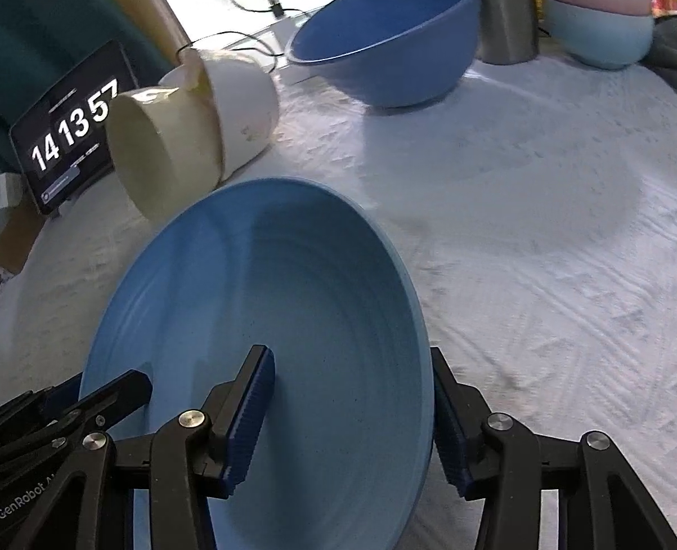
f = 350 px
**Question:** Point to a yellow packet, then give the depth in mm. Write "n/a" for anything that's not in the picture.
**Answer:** n/a

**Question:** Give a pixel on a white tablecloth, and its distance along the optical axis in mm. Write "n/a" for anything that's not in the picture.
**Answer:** (603,261), 133 millimetres

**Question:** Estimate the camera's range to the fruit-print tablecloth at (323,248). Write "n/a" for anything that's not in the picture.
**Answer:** n/a

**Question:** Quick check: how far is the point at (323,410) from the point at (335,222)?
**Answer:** It comes to 71 millimetres.

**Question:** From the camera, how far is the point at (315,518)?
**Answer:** Maybe 99 millimetres.

